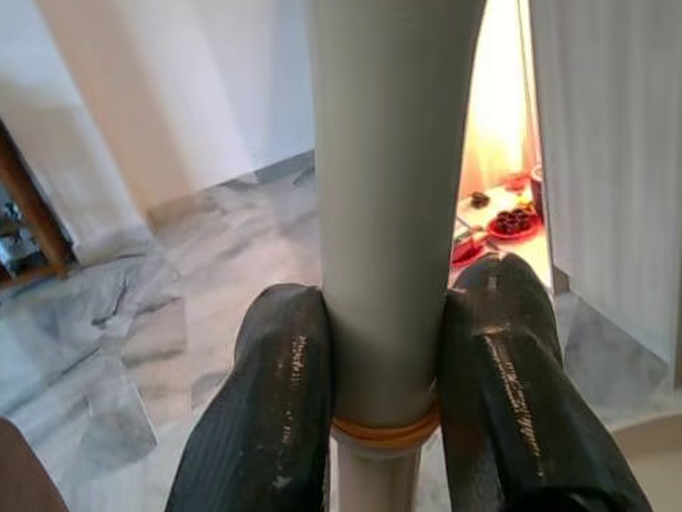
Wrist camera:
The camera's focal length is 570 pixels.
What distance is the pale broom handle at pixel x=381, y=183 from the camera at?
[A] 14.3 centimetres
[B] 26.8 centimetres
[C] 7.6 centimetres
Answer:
C
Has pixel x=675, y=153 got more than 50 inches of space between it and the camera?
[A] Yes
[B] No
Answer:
B
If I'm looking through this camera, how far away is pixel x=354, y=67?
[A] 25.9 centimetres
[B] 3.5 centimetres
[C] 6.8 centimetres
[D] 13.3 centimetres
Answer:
C
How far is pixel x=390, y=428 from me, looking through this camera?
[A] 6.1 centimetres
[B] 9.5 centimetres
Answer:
B
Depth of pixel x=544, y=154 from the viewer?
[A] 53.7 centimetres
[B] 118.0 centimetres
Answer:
B
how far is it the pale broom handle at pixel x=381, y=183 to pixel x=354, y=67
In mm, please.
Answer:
16 millimetres.
